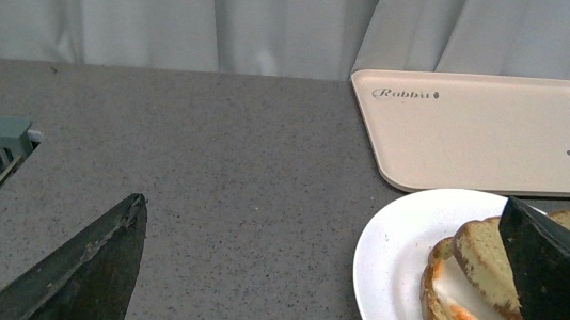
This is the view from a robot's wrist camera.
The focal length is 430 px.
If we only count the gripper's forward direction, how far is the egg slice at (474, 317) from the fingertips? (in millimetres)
103 millimetres
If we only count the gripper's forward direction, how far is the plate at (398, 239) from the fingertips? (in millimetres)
191 millimetres
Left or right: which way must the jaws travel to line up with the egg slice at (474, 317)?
right
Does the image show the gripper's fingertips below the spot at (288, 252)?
no
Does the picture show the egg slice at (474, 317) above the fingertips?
no
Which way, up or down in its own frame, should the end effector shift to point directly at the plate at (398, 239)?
down
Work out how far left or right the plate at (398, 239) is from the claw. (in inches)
right by 3.6 inches
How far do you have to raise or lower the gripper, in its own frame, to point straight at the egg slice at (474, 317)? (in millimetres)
down by 182 millimetres
